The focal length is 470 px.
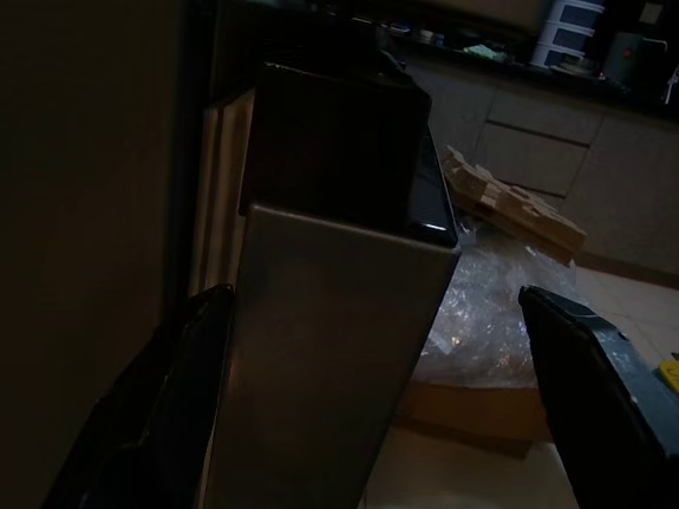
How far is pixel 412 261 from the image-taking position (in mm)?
99

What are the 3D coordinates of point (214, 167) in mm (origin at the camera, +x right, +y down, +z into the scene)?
(-28, -19, 105)

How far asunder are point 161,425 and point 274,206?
47 mm

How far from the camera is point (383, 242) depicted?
0.097 metres

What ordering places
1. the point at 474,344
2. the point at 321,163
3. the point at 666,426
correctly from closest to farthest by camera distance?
the point at 666,426, the point at 321,163, the point at 474,344

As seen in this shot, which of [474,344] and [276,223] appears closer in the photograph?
[276,223]

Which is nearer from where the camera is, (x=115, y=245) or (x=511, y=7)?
(x=511, y=7)

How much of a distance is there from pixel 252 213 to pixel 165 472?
0.051 metres

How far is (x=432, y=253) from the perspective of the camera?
0.099m

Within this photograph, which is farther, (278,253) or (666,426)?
(278,253)

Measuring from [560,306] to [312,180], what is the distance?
0.056 m

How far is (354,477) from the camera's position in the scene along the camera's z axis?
13.3 cm

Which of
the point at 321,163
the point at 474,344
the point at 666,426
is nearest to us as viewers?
the point at 666,426

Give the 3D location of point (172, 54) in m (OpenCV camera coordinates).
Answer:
(-0.033, -0.040, 0.094)

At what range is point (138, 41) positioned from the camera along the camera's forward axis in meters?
0.093

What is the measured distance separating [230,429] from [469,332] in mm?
698

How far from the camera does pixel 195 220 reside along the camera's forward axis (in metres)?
0.117

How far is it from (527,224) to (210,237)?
81.3 cm

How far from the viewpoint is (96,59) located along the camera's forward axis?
0.096 m

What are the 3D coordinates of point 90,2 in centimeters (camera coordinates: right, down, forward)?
(-5.0, -5.0, 9.3)

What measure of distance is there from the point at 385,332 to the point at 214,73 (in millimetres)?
70

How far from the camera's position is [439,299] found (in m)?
0.105

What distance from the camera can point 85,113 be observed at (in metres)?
0.100
